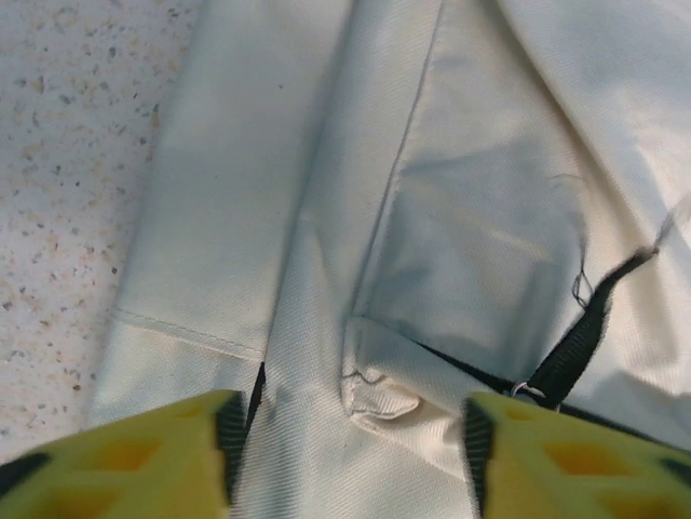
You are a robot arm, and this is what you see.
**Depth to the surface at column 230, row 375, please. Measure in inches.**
around 5.7 inches

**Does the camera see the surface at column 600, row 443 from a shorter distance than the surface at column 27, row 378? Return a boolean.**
true

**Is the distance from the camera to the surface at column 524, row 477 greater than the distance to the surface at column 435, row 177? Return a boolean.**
false

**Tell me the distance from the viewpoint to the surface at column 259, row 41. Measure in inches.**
around 5.4 inches

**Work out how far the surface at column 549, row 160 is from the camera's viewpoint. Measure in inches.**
around 5.6 inches

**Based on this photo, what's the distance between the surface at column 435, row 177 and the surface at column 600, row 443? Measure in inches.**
around 3.8 inches

